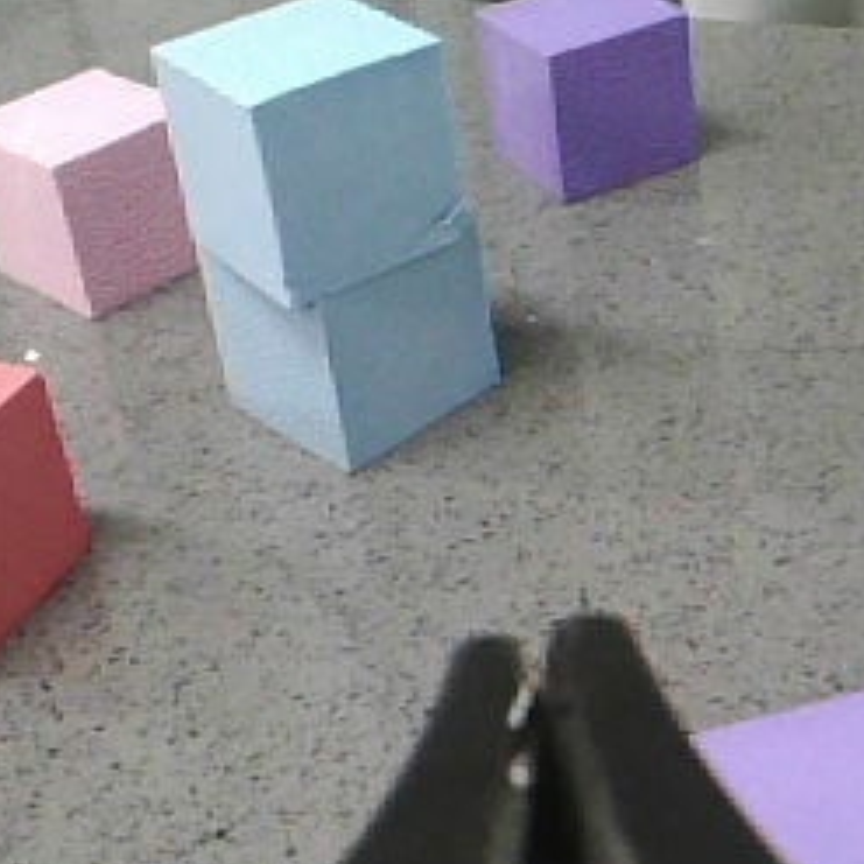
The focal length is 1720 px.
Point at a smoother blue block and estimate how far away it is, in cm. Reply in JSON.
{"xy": [309, 117], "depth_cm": 45.0}
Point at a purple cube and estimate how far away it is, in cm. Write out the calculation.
Pixel: (589, 57)
Edges: (492, 115), (689, 54)
Span in pixels = √((689 − 492)² + (115 − 54)²) = 206 px
Actual span ≈ 7.8 cm
Depth = focal length × actual span ÷ span in pixels = 1720 × 7.8 ÷ 206 = 65.1 cm
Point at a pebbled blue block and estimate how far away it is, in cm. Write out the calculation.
Pixel: (348, 372)
Edges: (224, 369), (491, 328)
Span in pixels = √((491 − 224)² + (369 − 328)²) = 270 px
Actual span ≈ 8.2 cm
Depth = focal length × actual span ÷ span in pixels = 1720 × 8.2 ÷ 270 = 52.2 cm
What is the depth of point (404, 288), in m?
0.493
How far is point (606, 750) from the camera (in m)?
0.093
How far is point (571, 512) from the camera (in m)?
0.475
